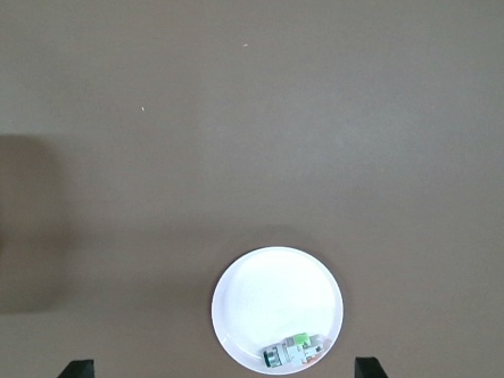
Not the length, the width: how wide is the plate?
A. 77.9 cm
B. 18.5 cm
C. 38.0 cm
B.
